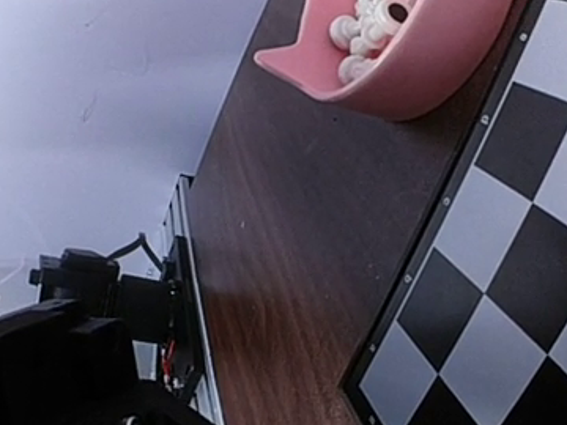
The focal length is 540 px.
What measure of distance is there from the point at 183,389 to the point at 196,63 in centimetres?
37.0

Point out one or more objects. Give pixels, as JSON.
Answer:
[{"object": "pink bowl", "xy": [397, 27]}]

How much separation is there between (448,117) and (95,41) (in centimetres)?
48.4

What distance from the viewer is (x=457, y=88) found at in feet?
0.702

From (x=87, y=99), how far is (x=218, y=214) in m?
0.252

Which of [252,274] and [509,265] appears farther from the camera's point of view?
[252,274]

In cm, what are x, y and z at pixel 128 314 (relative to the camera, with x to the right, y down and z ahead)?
(-14.7, 9.3, 48.4)

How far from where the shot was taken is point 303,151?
0.347 m

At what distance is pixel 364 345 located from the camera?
0.205 meters

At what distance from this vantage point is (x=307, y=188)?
328 mm

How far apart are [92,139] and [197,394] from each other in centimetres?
35.7

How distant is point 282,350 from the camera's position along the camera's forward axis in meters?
0.308

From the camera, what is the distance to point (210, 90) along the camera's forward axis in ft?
2.081

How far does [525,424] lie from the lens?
0.126 meters

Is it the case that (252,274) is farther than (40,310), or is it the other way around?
(252,274)

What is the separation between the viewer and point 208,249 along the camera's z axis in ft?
1.622

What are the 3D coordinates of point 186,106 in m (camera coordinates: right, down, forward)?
(-0.119, -0.129, 0.638)

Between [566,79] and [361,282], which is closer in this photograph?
[566,79]
